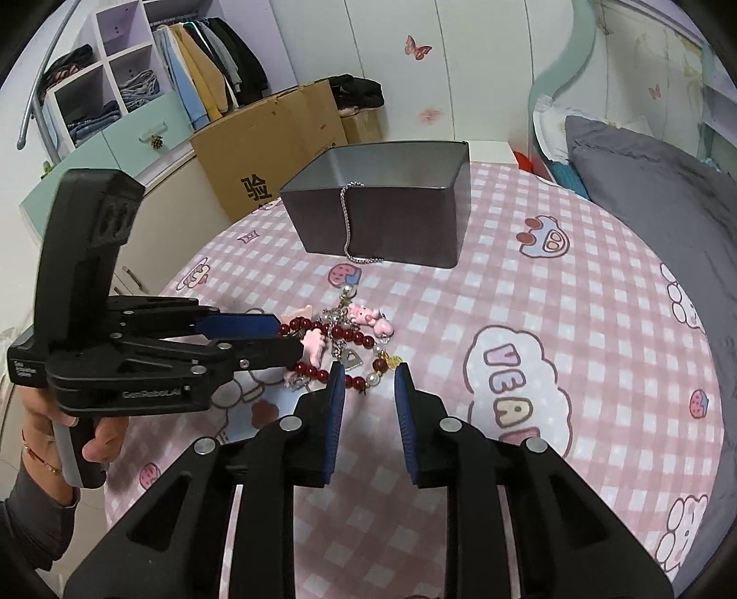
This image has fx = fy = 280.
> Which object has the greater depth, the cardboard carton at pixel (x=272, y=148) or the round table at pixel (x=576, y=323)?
The cardboard carton is the farther one.
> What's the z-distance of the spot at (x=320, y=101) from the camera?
Approximately 77.0 centimeters.
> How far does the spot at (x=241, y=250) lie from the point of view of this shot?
Roughly 29.5 centimeters.
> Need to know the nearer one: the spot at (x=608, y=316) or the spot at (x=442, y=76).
It's the spot at (x=608, y=316).
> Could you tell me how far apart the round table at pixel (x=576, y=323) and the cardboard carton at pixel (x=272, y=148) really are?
Looks like 85.0 centimeters.
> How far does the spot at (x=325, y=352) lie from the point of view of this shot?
The camera is 18.3 centimeters from the spot at (x=325, y=352).
